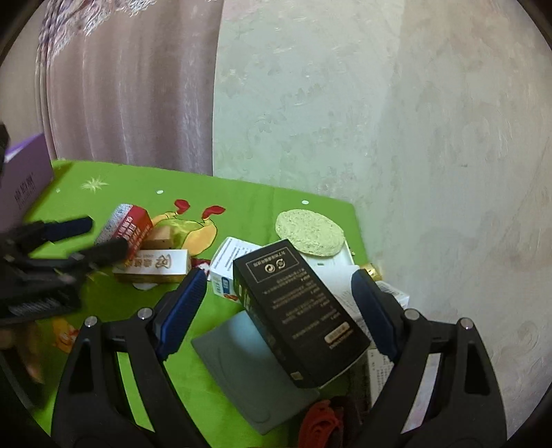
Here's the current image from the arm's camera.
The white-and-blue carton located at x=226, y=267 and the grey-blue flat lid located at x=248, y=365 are 7 centimeters apart.
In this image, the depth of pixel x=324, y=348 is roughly 8 centimeters.
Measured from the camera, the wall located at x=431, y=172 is 14 centimeters away.
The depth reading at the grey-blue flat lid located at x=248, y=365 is 10 centimeters.
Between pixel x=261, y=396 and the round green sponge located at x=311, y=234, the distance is 16 centimeters.
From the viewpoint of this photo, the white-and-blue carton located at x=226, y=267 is 15 centimeters away.
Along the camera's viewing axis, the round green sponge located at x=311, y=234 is 22 centimeters out.
